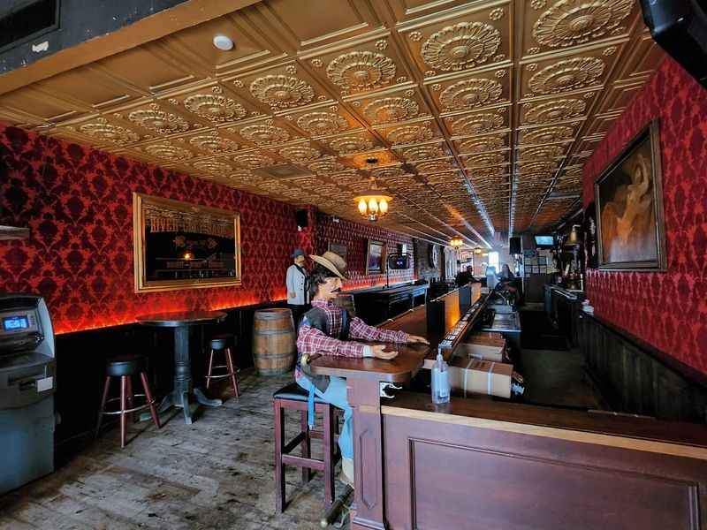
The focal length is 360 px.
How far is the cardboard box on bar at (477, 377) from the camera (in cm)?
215.4
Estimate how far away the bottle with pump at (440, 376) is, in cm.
177.1
